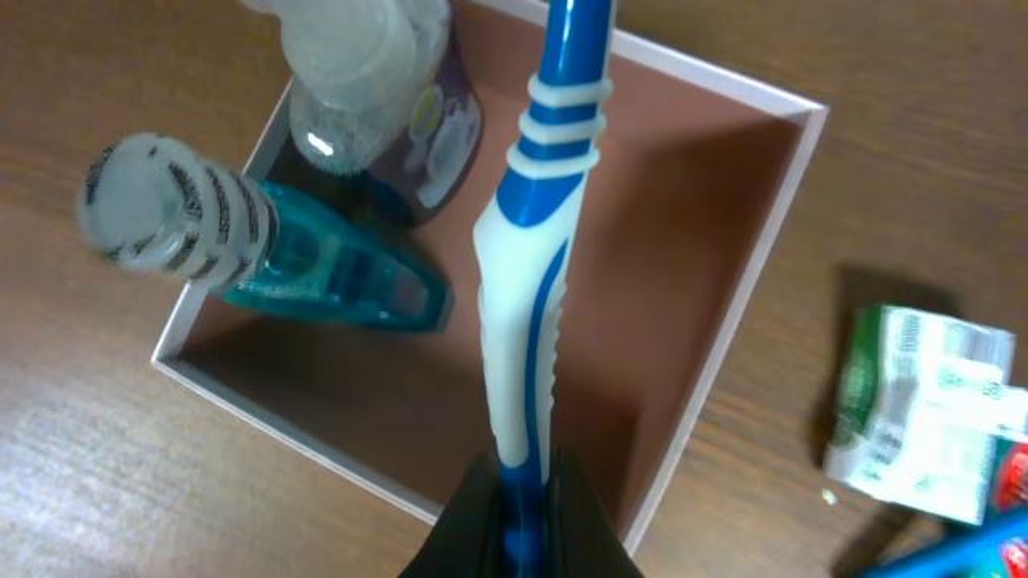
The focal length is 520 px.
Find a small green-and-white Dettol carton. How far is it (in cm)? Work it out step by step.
Location: (929, 407)
Edges: (907, 505), (954, 318)
Apparent size = sqrt((954 - 907)^2 + (505 - 318)^2) = 193 px
Physical size: about 8.4 cm
Distance = focal length * physical size / apparent size = 520 * 8.4 / 193 = 22.6 cm
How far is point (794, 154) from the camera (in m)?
0.187
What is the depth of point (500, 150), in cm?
29.1
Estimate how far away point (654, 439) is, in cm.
22.2
